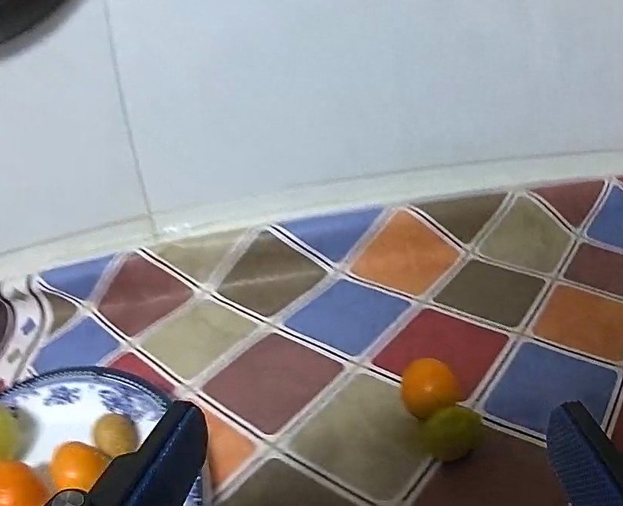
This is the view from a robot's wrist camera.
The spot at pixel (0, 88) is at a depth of 30.5 cm.
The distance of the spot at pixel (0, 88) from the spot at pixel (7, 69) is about 1.6 cm.
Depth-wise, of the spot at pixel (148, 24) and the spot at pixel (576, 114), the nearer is the spot at pixel (148, 24).
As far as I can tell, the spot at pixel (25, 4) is 26.1 cm from the camera.
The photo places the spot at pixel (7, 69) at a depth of 30.0 cm.
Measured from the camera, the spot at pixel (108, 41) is 30.7 cm away.
